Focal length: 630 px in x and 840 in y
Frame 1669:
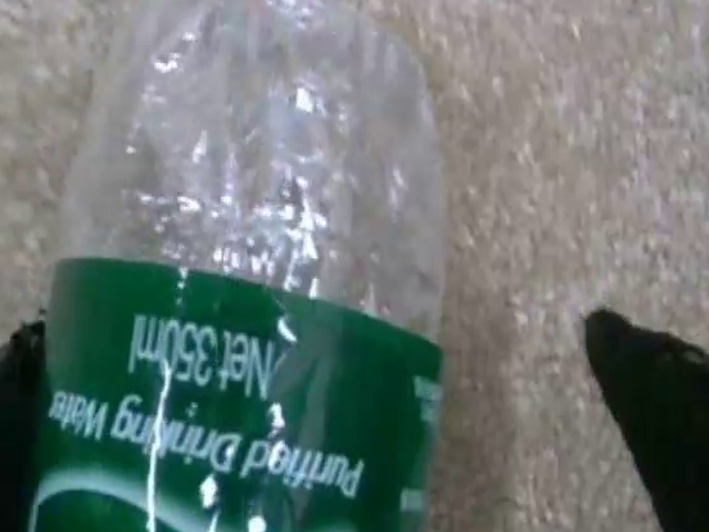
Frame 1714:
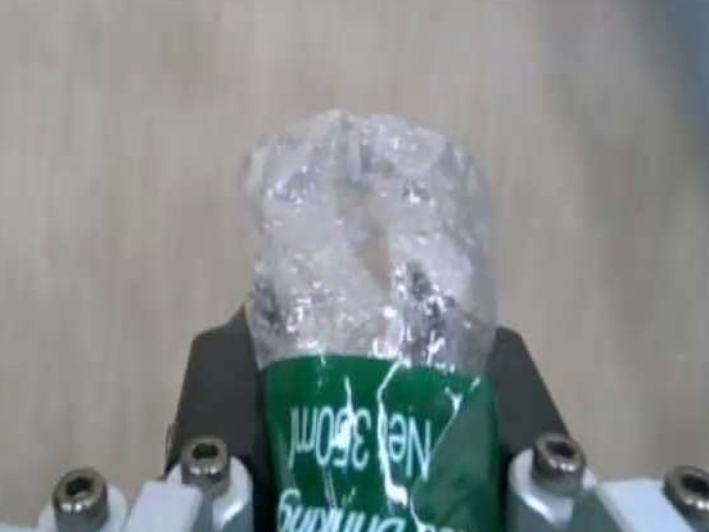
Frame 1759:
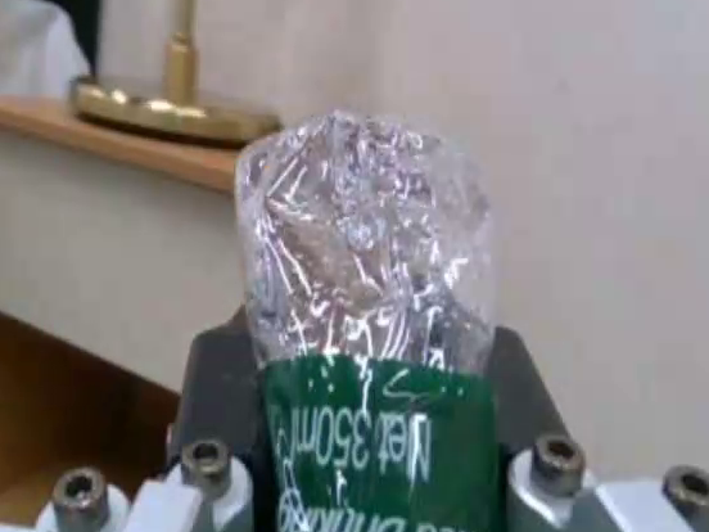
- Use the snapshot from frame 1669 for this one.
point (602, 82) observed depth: 16.8 cm.
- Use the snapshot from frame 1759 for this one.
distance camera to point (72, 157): 57.2 cm.
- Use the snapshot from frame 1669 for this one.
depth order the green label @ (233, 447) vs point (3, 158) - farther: Point (3, 158).
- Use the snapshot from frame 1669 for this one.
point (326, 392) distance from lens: 8.3 cm.
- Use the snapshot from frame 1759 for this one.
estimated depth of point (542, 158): 76.3 cm.
